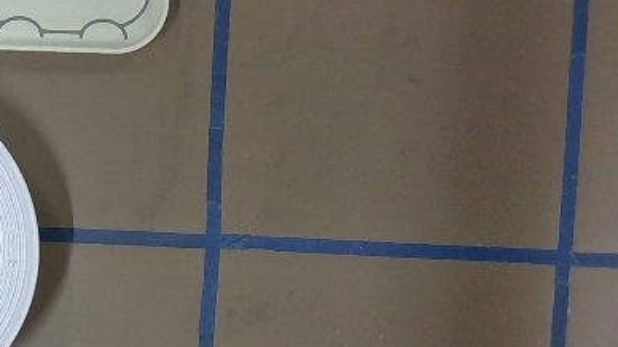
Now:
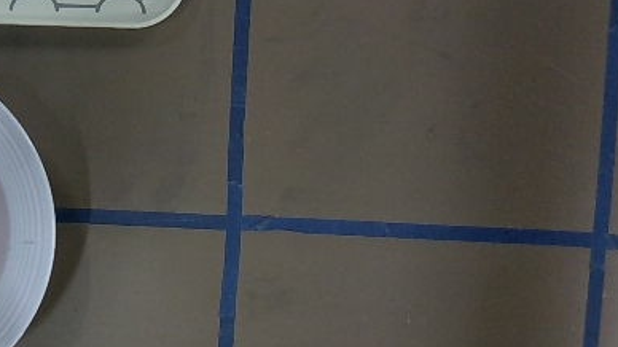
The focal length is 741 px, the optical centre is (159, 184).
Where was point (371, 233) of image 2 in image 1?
[346, 251]
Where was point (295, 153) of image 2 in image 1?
[272, 174]
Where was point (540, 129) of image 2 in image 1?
[506, 151]
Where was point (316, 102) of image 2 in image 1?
[291, 125]
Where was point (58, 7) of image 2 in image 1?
[42, 33]
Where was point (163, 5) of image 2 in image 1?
[144, 31]
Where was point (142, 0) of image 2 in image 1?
[124, 27]
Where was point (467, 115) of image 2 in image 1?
[436, 138]
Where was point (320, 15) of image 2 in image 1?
[296, 41]
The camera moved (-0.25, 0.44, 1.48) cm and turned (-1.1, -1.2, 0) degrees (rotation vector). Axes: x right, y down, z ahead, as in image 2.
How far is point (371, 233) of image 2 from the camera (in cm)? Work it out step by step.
Same point in image 1: (346, 251)
Lens distortion: small
Corrected for the turn = (346, 251) rotated by (1.1, 1.2, 0) degrees = (362, 237)
Disparity in x = 362 - 371 = -9 px, too small to triangulate
Depth by eye ≈ 48.4 cm
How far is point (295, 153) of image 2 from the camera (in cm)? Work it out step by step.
Same point in image 1: (272, 174)
Lens distortion: small
Corrected for the turn = (272, 174) rotated by (1.1, 1.2, 0) degrees = (288, 160)
Disparity in x = 288 - 295 = -7 px, too small to triangulate
Depth by eye ≈ 48.2 cm
